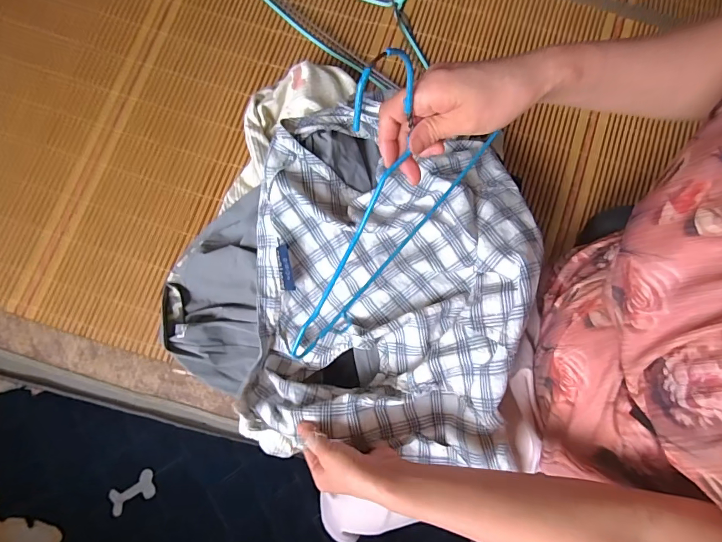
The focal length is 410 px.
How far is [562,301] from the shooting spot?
410 mm

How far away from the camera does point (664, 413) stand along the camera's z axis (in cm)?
23.4

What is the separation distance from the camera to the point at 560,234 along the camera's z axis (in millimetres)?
571

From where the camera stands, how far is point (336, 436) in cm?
43.9

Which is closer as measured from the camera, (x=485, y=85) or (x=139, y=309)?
(x=485, y=85)

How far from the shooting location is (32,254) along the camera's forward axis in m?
0.58

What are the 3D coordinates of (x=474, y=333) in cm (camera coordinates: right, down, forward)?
(11.9, 6.5, 41.9)

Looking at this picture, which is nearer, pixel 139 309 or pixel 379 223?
pixel 379 223

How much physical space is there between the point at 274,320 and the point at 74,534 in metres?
0.84

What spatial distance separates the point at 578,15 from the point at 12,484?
1.43 metres

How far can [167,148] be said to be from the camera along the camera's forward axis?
1.971 feet

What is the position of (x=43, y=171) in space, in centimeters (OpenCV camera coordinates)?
(-43.9, -13.8, 60.1)

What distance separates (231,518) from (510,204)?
0.92 metres

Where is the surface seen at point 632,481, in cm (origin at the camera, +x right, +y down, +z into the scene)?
(23.5, 18.3, 33.6)

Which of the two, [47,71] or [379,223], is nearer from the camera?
[379,223]

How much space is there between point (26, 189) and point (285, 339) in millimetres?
426

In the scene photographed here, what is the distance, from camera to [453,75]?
295 mm

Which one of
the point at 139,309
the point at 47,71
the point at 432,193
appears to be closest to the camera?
the point at 432,193

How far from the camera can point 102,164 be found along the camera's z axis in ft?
1.97

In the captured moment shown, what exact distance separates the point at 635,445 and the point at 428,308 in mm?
227

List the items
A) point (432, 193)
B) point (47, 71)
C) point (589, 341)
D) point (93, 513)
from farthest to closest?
point (93, 513) → point (47, 71) → point (432, 193) → point (589, 341)

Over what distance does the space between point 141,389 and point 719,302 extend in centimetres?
59.4

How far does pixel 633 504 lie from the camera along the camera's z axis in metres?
0.28
